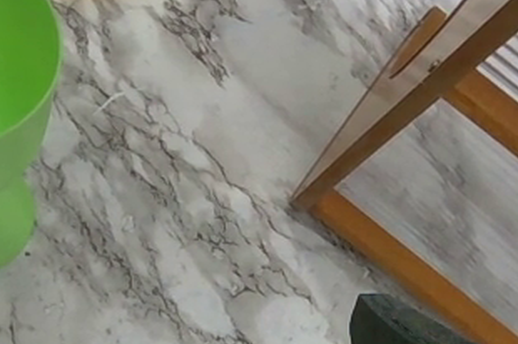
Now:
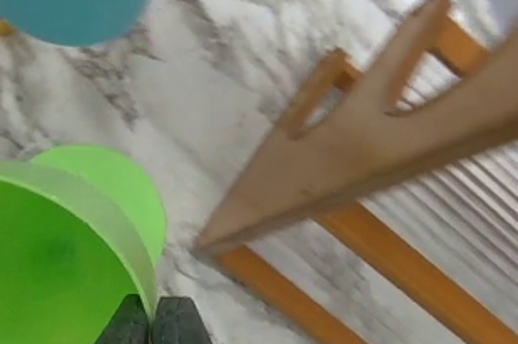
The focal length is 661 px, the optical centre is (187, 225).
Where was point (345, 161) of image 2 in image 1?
[482, 13]
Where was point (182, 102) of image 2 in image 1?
[272, 62]
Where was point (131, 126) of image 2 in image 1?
[220, 82]
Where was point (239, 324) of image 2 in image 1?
[342, 290]
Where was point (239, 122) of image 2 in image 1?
[332, 85]
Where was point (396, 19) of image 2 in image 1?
out of view
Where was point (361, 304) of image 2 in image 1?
[477, 278]
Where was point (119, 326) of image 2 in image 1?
on the gripper
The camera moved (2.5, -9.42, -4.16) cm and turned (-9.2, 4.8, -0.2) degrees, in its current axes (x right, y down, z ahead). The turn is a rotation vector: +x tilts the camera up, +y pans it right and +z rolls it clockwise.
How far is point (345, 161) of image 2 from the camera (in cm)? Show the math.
In image 1: (482, 13)
Lens distortion: small
Without the rotation = (482, 13) rotated by (9.2, -4.8, 0.2) degrees = (436, -101)
Disparity in y = -101 − 161 = -262 px
Pixels from centre = -101 − 225 = -326 px
Depth = (focal length × move down − pixels from centre × move ahead) ÷ disparity = (661 × (-9.42) − (-326) × (-4.16)) ÷ (-262) = (-6226.62 − 1356.16) ÷ (-262) = -7582.78 ÷ (-262) = 28.9 cm
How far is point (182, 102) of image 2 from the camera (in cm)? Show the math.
In image 1: (272, 62)
Lens distortion: small
Without the rotation = (272, 62) rotated by (9.2, -4.8, 0.2) degrees = (220, -54)
Disparity in y = -54 − 102 = -156 px
Pixels from centre = -54 − 225 = -279 px
Depth = (focal length × move down − pixels from centre × move ahead) ÷ disparity = (661 × (-9.42) − (-279) × (-4.16)) ÷ (-156) = (-6226.62 − 1160.64) ÷ (-156) = -7387.26 ÷ (-156) = 47.4 cm
